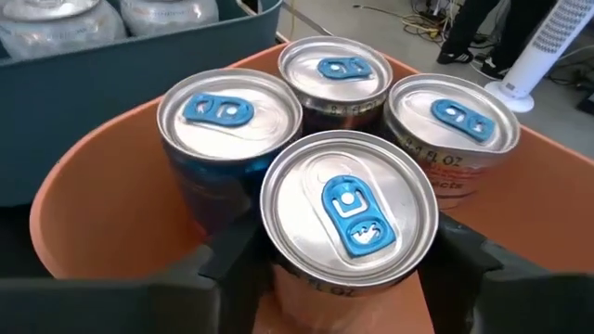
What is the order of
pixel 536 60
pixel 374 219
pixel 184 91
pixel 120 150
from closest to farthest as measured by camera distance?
pixel 374 219 < pixel 184 91 < pixel 120 150 < pixel 536 60

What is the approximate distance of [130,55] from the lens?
17.5cm

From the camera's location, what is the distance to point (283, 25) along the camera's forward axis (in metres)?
2.275

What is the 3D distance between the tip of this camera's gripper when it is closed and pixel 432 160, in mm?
44

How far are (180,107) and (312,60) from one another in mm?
65

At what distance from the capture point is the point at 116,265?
13.3cm

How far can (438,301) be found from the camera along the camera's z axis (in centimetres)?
7.8

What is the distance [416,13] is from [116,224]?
3106mm

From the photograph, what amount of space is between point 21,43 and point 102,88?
4.3 centimetres

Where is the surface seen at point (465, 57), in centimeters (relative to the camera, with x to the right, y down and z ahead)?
(117.2, -78.9, 215.4)

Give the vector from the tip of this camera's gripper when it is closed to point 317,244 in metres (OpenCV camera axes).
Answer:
(-0.006, 0.001, -0.032)

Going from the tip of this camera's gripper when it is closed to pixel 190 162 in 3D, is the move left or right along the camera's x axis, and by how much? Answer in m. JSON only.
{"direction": "left", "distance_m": 0.046}

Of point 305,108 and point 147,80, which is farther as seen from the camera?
point 147,80

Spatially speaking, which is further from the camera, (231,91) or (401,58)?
(401,58)

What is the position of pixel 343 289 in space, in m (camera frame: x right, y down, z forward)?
(0.010, 0.030, 0.074)

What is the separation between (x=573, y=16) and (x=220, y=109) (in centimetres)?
210.0

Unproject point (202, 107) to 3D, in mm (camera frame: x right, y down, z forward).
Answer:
(-35, -21, 106)

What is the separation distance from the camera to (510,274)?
6.1cm

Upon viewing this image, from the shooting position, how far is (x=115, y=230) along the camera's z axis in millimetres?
133

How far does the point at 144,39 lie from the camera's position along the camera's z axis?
0.564 ft

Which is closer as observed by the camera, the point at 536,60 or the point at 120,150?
the point at 120,150

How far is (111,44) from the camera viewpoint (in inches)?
6.50

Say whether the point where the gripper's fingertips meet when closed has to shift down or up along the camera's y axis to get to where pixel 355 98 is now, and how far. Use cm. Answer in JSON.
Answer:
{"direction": "up", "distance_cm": 4.7}

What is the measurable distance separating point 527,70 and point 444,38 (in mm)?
831

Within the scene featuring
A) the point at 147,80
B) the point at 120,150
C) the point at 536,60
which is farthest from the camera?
the point at 536,60

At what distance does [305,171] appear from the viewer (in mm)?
89

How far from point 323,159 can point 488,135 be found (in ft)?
0.226
